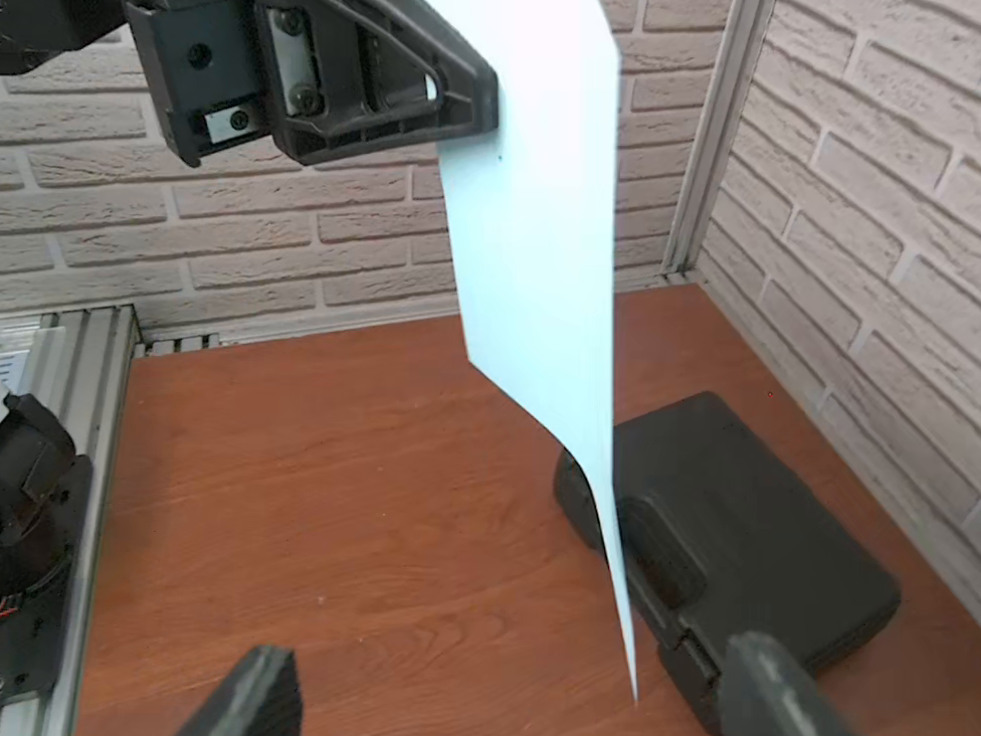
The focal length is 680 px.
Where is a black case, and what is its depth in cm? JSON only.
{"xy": [745, 560], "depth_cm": 52.6}
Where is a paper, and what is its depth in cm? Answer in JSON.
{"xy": [524, 178], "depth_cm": 17.5}
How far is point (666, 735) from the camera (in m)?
0.49
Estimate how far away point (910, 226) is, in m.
0.65
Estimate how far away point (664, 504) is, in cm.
55.9
